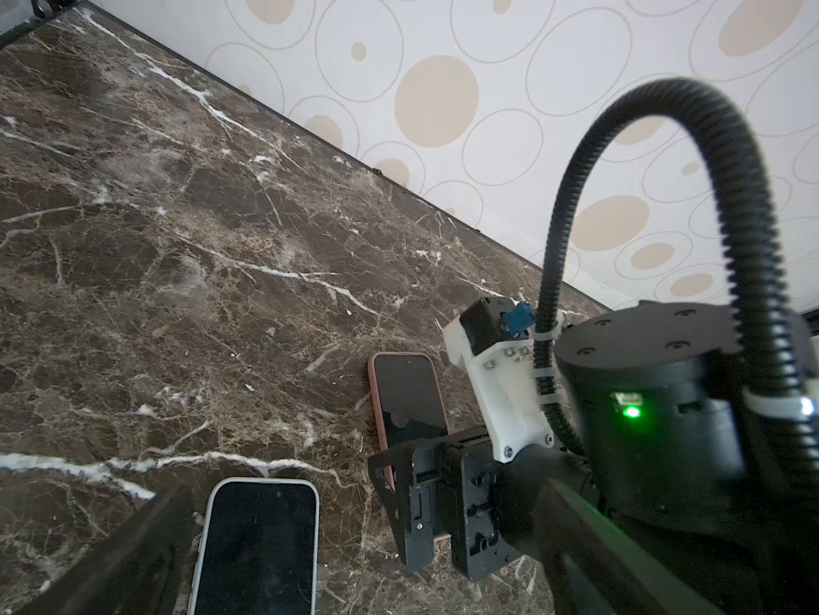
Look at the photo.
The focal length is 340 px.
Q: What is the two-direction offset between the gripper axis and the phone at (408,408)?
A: 4.5 cm to the right, then 14.0 cm down
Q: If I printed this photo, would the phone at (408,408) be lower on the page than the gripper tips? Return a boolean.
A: false
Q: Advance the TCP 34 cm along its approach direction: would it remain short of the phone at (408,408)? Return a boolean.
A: false
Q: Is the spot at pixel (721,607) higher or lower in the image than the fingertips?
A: lower
